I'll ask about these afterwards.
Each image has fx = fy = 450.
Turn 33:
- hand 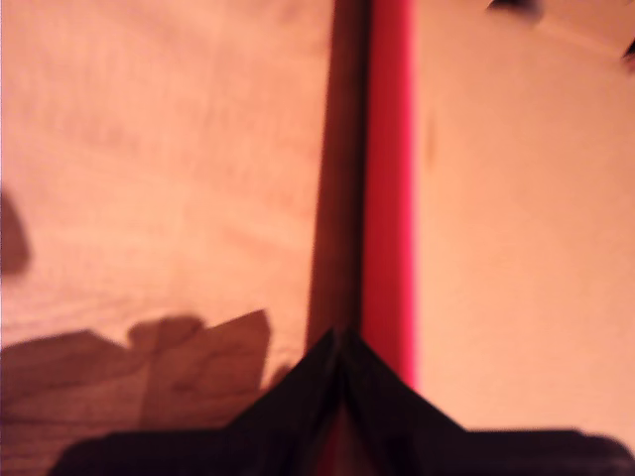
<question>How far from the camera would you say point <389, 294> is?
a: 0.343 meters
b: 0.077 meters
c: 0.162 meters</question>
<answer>c</answer>
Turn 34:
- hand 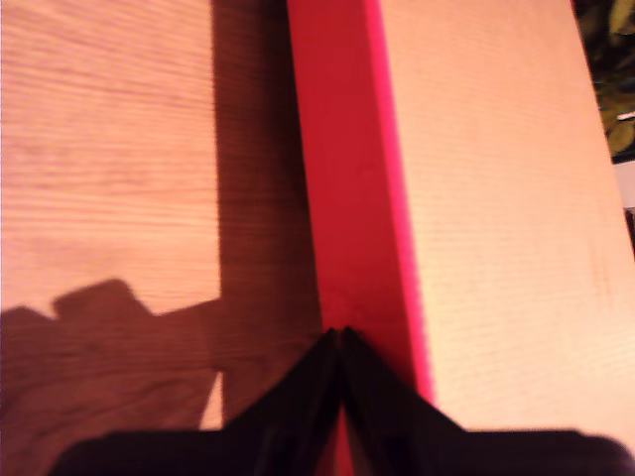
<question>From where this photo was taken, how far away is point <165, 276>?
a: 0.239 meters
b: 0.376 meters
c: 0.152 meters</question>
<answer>c</answer>
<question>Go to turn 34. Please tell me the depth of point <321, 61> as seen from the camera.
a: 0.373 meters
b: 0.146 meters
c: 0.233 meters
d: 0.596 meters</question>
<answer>b</answer>
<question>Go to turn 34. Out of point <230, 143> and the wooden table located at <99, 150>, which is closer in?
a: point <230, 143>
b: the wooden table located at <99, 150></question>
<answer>b</answer>
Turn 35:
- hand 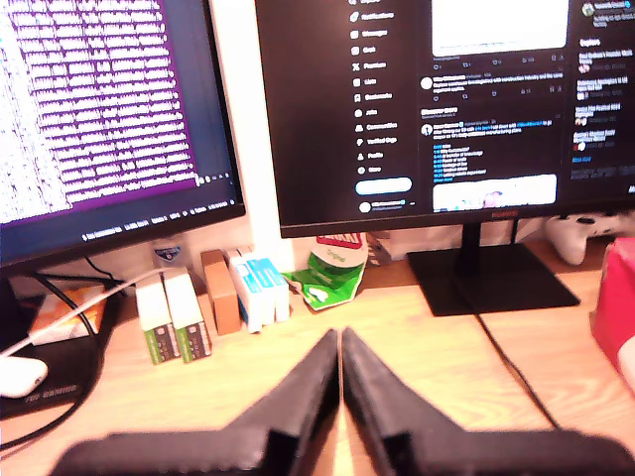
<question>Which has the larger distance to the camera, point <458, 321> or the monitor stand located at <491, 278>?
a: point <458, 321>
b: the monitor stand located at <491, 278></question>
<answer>b</answer>
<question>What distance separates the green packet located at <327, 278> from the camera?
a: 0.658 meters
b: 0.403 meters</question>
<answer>a</answer>
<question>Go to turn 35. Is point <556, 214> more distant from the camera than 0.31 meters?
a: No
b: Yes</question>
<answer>b</answer>
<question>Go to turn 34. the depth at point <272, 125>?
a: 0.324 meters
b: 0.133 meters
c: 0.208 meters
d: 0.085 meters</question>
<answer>c</answer>
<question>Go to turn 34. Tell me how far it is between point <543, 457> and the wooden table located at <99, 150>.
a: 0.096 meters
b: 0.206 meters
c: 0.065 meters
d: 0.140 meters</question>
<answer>d</answer>
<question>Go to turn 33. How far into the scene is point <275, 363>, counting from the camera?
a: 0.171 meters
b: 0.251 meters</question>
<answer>a</answer>
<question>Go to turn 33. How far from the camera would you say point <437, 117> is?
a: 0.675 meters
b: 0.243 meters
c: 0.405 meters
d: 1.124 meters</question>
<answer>b</answer>
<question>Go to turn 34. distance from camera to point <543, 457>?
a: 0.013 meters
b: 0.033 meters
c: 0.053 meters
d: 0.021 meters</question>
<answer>c</answer>
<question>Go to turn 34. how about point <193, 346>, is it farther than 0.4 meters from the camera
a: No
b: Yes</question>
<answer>a</answer>
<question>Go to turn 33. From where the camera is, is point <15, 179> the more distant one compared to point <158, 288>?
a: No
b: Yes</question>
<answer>a</answer>
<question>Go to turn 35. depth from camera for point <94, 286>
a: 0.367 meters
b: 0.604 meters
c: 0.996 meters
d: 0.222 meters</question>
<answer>b</answer>
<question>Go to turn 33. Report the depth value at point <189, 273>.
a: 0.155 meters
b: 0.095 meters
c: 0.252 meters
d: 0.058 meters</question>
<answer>a</answer>
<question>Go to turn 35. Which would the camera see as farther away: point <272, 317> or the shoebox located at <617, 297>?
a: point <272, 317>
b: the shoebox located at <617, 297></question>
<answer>a</answer>
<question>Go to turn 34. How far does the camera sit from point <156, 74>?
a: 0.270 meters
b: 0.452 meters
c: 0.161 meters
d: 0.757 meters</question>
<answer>c</answer>
